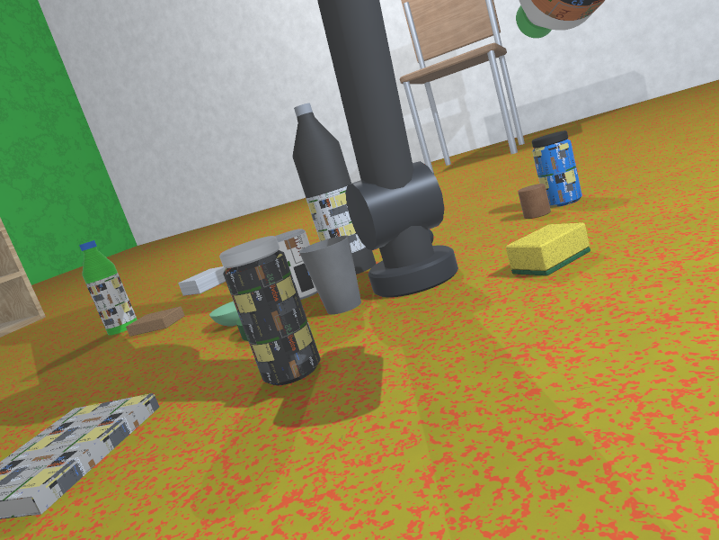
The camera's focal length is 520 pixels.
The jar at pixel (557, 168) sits 957 millimeters from the camera.
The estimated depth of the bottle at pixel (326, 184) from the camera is 915 millimeters.
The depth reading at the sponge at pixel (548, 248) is 631 millimeters.
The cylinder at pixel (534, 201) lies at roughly 942 millimeters from the camera.
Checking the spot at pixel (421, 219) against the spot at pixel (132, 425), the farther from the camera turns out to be the spot at pixel (421, 219).
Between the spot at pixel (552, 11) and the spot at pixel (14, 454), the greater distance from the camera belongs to the spot at pixel (14, 454).
